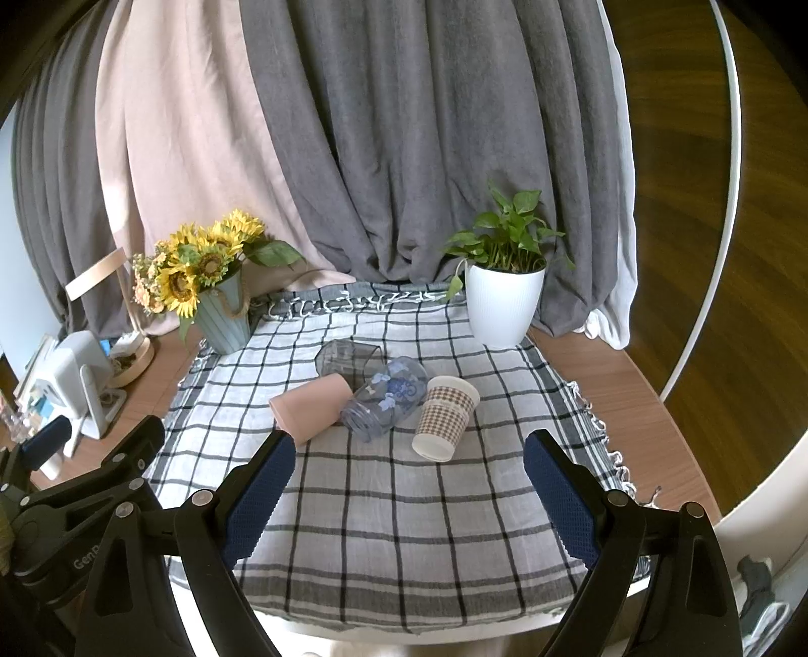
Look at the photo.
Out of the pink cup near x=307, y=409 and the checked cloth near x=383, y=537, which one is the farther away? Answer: pink cup
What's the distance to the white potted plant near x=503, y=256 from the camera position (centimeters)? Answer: 49.1
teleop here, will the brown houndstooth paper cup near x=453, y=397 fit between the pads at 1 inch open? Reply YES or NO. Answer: NO
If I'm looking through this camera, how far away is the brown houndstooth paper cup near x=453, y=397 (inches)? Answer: 14.8
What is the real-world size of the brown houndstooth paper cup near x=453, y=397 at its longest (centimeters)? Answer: 10.6
